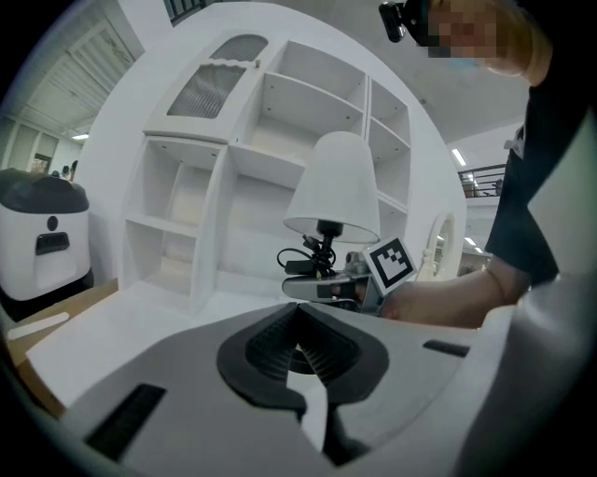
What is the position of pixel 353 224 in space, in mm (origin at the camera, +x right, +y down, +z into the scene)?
(62, -15, 154)

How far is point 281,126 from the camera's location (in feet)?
1.828

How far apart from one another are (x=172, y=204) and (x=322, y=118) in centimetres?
74.1

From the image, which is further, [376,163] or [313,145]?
[376,163]

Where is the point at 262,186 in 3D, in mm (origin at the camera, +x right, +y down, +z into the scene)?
(-158, -224, 580)

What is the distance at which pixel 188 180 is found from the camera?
19.12 inches

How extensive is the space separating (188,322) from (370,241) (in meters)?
0.497

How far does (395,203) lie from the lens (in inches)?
18.55

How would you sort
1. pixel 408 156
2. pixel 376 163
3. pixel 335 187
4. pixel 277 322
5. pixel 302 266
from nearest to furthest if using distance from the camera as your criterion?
pixel 277 322, pixel 335 187, pixel 302 266, pixel 408 156, pixel 376 163

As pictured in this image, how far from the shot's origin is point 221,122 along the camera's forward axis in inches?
11.04

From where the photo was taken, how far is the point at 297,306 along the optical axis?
0.100 meters

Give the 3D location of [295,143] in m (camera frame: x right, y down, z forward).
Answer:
(-0.018, -0.441, 0.584)

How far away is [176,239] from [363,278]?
2.271ft

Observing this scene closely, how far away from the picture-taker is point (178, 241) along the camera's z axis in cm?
49.8

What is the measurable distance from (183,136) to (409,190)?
0.816 metres

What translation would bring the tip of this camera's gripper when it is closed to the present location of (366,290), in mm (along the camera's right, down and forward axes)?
(78, 14, 55)

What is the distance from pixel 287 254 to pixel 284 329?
552mm

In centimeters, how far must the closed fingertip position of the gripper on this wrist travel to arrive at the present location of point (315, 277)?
11.1

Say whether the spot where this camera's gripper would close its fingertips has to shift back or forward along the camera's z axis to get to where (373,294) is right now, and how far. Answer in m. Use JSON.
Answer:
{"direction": "forward", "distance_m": 0.051}

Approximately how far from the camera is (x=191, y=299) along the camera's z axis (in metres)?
0.320

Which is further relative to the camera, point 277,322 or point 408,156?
point 408,156

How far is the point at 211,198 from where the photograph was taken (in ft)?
1.045

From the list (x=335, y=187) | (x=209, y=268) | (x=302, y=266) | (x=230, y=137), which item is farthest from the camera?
(x=209, y=268)

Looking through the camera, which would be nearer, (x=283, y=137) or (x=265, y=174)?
(x=265, y=174)

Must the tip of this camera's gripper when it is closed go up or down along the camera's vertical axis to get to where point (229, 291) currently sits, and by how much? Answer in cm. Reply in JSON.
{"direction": "down", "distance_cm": 17.8}

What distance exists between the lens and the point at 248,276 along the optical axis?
1.912ft

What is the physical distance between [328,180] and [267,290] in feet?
1.846
